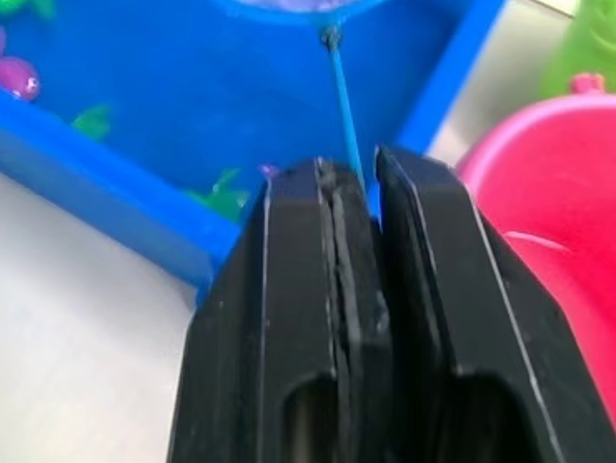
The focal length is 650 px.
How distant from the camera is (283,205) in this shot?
2.83 inches

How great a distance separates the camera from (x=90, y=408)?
0.732ft

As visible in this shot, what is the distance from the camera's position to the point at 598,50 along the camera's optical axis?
0.227 metres

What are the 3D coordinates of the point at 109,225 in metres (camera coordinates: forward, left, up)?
(0.229, 0.069, 0.002)

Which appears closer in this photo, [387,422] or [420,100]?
[387,422]

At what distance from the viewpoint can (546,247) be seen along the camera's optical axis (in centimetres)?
24.2

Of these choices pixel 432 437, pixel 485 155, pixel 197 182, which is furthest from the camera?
pixel 197 182

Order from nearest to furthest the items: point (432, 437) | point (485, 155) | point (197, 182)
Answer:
point (432, 437), point (485, 155), point (197, 182)

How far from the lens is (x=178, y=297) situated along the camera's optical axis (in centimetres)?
24.2

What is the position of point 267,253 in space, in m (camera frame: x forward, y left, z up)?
(0.066, 0.004, -0.002)

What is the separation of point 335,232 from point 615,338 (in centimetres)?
19.8

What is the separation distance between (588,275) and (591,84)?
0.229 ft

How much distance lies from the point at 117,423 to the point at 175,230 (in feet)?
0.243

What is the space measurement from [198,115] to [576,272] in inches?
6.14

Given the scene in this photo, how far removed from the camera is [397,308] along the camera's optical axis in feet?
0.224

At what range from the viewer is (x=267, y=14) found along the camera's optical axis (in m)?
0.188

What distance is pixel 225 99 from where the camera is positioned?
26.1 cm

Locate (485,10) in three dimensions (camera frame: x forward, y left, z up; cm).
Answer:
(22.5, -6.3, 7.9)

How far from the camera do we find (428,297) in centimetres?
6.3

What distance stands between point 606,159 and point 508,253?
0.157 metres

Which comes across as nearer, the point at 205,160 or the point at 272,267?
the point at 272,267
